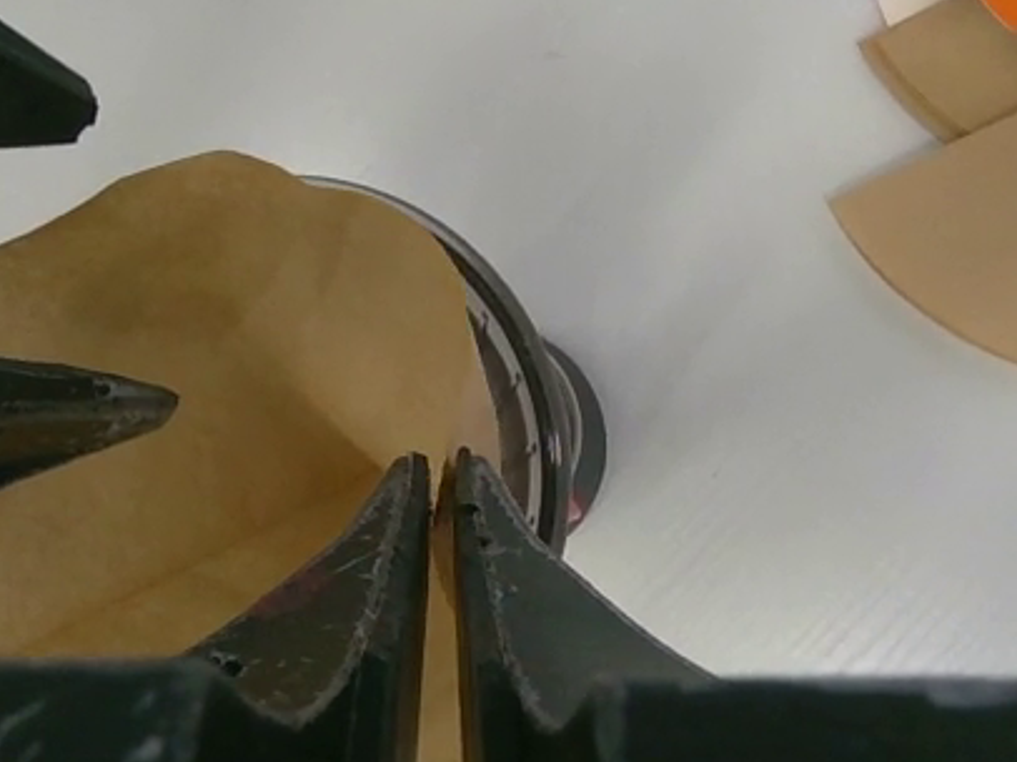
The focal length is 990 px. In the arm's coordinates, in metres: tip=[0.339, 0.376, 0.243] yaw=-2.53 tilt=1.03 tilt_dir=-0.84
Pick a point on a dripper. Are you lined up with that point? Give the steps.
Dripper: pixel (547, 422)
Where the gripper would land if lowered vertically: (565, 482)
Offset right in the image ≈ 0.014 m
Offset up in the image ≈ 0.010 m
Image right, in the arm's axes = (cos(yaw), sin(yaw)) = (cos(-2.53), sin(-2.53)) = (-0.819, -0.574)
Image up, in the arm's axes = (-sin(yaw), cos(yaw)) = (0.574, -0.819)
Move = offset right × image right + offset up × image up = 0.014 × (-0.819, -0.574) + 0.010 × (0.574, -0.819) = (-0.006, -0.016) m
New position = tip + move = (0.339, 0.376) + (-0.006, -0.016) = (0.333, 0.360) m
Length of the move = √((-0.006)² + (-0.016)²) = 0.017 m
Lined up (within 0.02 m)? 0.017 < 0.02, so yes
